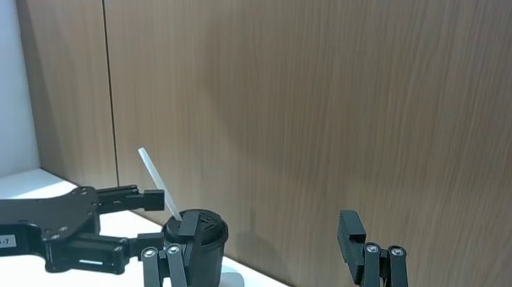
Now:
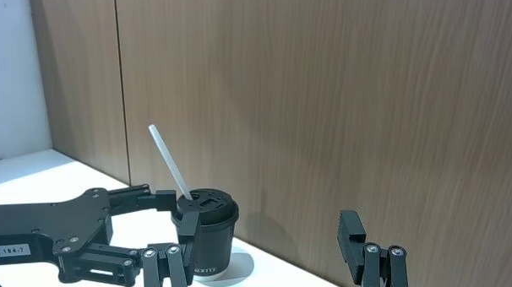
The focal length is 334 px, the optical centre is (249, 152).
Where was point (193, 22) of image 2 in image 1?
[181, 45]
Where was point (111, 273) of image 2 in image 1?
moved
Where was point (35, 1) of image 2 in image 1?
[24, 22]
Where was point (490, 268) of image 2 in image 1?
[472, 283]
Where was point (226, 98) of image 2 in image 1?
[215, 119]
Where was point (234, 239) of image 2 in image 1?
[224, 258]
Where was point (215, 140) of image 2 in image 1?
[204, 160]
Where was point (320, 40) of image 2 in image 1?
[304, 65]
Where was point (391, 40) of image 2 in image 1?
[371, 65]
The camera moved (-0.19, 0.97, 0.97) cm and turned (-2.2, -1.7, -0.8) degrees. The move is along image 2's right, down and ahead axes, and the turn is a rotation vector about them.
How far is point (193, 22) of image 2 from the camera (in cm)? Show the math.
Same point in image 1: (181, 45)
Lens distortion: small
Without the rotation = (181, 45) rotated by (2.2, 1.7, 0.8) degrees = (192, 30)
Shift in y = 30 - 22 = 8 px, too small to triangulate
Estimated depth ≈ 48.5 cm
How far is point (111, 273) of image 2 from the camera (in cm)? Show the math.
Same point in image 1: it moved, so can't triangulate
Estimated depth ≈ 22.0 cm
